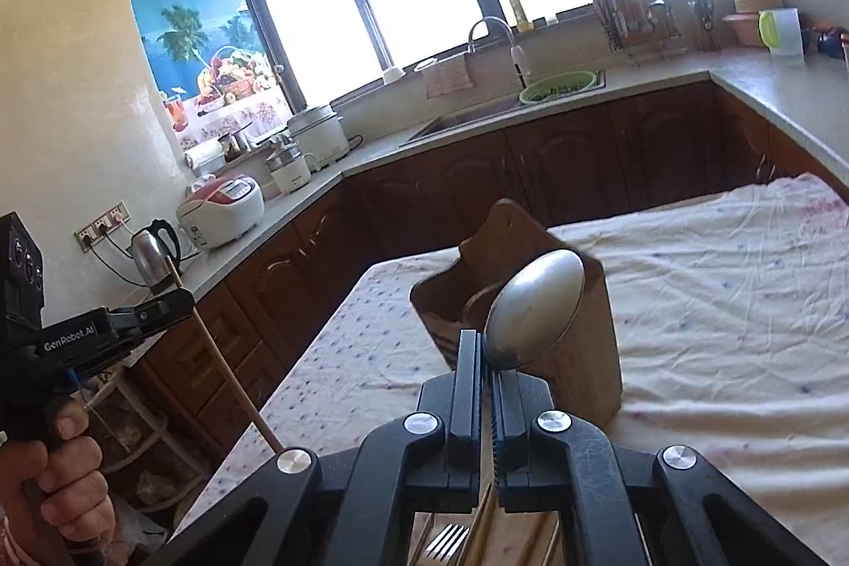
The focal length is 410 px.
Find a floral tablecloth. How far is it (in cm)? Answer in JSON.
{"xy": [771, 311], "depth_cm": 31.7}
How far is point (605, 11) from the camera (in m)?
1.353
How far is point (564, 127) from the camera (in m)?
1.281
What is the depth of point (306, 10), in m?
2.022
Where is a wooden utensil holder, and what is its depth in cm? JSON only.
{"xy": [578, 352], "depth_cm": 25.3}
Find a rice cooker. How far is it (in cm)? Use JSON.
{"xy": [221, 205], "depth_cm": 114.8}
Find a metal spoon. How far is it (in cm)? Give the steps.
Position in the image: (537, 308)
Edge pixels: (500, 369), (568, 251)
Apparent size = √((568 − 500)² + (369 − 251)²) = 136 px
Physical size ≈ 3.8 cm
Distance from the camera = focal length × physical size ÷ apparent size = 410 × 3.8 ÷ 136 = 11.5 cm
